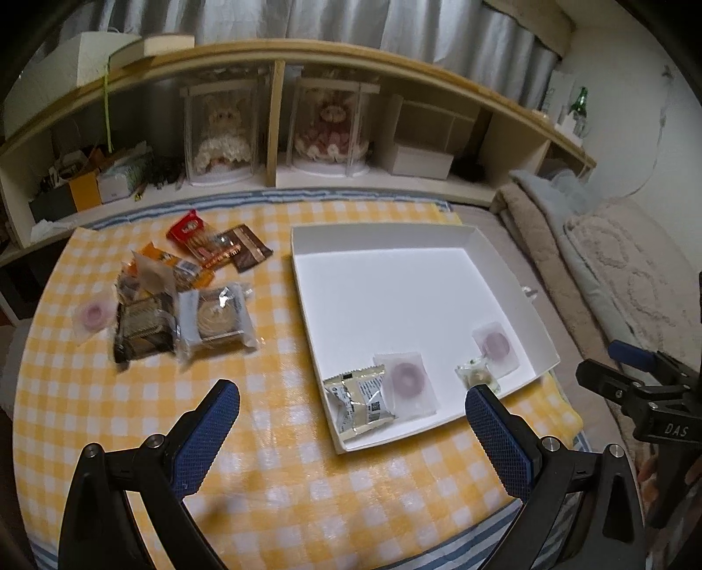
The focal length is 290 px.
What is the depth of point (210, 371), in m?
0.286
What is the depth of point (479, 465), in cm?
26.6
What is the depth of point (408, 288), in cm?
41.4
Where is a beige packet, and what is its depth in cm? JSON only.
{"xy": [364, 410], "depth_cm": 28.2}
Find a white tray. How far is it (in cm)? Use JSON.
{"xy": [376, 287], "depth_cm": 40.3}
